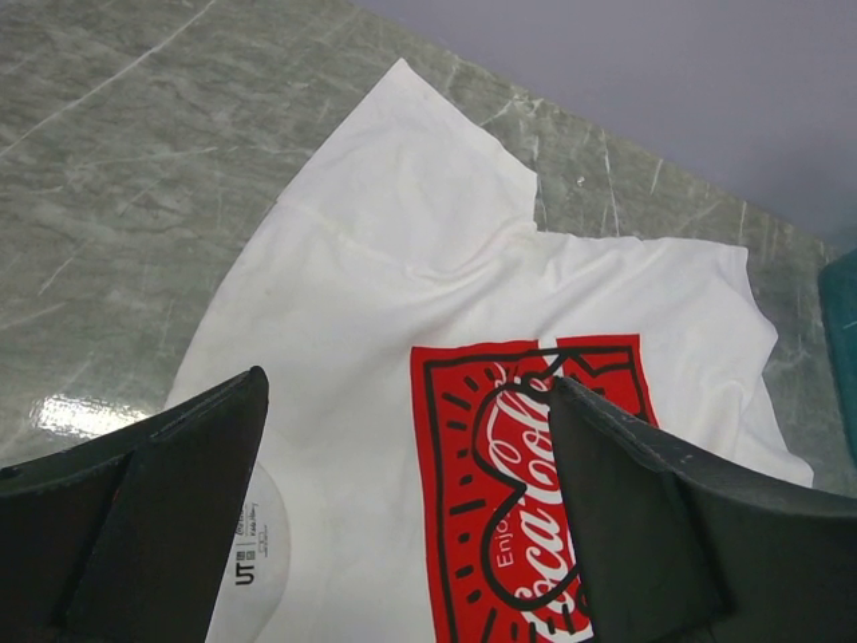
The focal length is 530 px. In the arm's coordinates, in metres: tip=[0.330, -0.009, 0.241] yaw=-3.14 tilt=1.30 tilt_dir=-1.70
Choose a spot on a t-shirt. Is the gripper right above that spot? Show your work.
T-shirt: at (403, 302)
Spot straight below the gripper: (270, 470)
Offset right in the image ≈ 0.086 m
Offset up in the image ≈ 0.135 m
Image right, in the arm's axes = (cos(yaw), sin(yaw)) = (cos(-3.14), sin(-3.14)) = (-1.000, -0.002)
Image up, in the arm's axes = (-sin(yaw), cos(yaw)) = (0.002, -1.000)
Move = offset right × image right + offset up × image up = 0.086 × (-1.000, -0.002) + 0.135 × (0.002, -1.000) = (-0.086, -0.135) m
Goal = tip + move = (0.330, -0.009) + (-0.086, -0.135) = (0.244, -0.144) m
Length of the move = √((-0.086)² + (-0.135)²) = 0.160 m
Lined up (within 0.02 m)? 0.160 ≥ 0.02, so no
